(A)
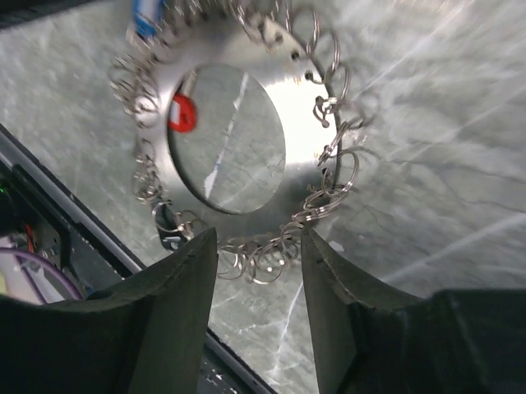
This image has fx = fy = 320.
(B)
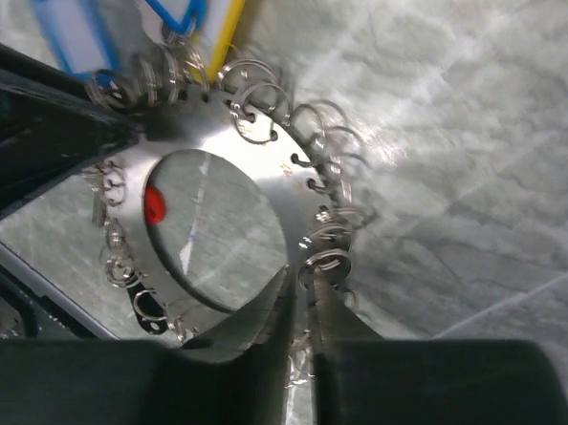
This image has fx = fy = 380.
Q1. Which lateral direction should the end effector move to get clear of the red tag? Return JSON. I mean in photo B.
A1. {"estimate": "right"}

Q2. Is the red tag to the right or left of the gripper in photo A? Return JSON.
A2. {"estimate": "left"}

